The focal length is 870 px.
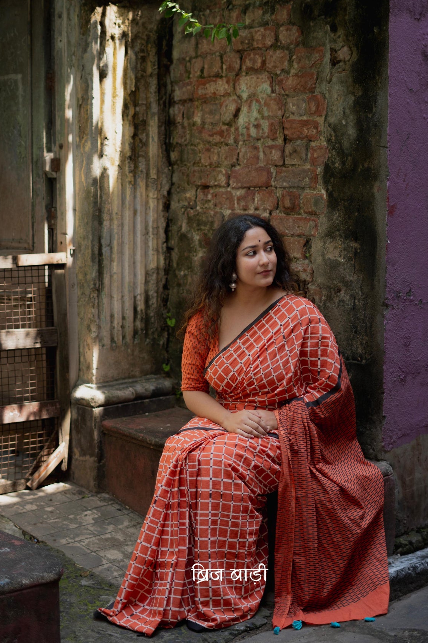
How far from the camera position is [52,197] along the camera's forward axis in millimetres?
4762

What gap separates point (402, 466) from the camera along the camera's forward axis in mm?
4084

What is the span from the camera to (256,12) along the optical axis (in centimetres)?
430

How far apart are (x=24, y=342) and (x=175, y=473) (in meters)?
1.50

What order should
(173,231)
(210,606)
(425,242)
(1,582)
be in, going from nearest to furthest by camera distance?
(1,582) → (210,606) → (425,242) → (173,231)

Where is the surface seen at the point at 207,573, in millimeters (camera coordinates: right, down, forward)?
(-25, 1000, 3443)

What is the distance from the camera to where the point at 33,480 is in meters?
4.70

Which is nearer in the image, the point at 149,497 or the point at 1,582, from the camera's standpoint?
the point at 1,582

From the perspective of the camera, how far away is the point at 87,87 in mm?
4578

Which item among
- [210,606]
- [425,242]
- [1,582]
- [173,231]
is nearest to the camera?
[1,582]

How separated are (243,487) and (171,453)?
0.33 metres

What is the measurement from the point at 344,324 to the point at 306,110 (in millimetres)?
1027

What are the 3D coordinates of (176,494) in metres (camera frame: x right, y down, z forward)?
(-0.15, 0.69, 3.47)

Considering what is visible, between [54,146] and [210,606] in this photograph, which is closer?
[210,606]

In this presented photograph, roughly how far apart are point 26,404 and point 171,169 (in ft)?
5.05

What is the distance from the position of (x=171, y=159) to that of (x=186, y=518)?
7.37ft

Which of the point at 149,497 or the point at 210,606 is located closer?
the point at 210,606

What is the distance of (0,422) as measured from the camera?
457cm

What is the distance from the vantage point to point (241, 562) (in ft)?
11.4

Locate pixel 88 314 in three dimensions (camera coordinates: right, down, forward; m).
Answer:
(-0.68, -0.04, 4.70)

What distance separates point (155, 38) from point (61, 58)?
0.55 metres

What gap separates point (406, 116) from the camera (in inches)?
152

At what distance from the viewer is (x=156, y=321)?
196 inches
